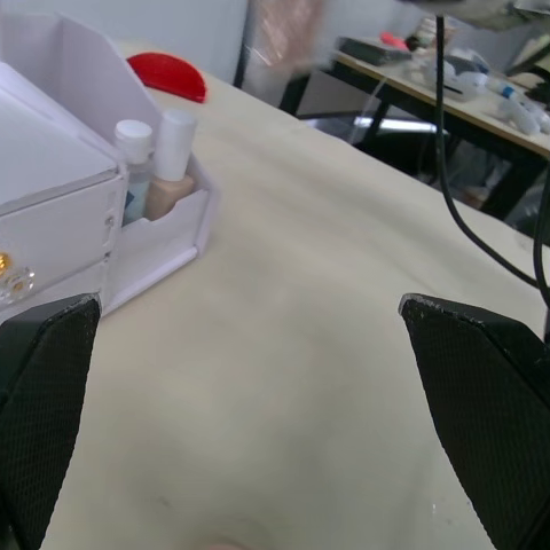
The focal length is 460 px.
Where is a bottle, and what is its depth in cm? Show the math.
Position in the image: (170, 186)
Edges: (166, 213), (184, 111)
Span in the image = √((184 - 166)² + (213 - 111)²) = 104 px
Physical span ≈ 7.1 cm
Distance from the camera = focal length × physical span / span in the image = 460 × 7.1 / 104 = 31.4 cm
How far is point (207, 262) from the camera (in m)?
0.386
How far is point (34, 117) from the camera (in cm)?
25.0
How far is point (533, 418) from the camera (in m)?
0.063
